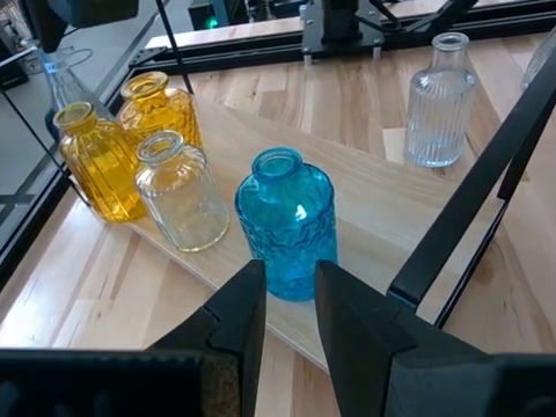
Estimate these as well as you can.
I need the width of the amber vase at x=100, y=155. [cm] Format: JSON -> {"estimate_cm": 5.4}
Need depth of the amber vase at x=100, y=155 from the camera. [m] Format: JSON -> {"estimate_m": 0.327}
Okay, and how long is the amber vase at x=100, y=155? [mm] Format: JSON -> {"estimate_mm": 117}
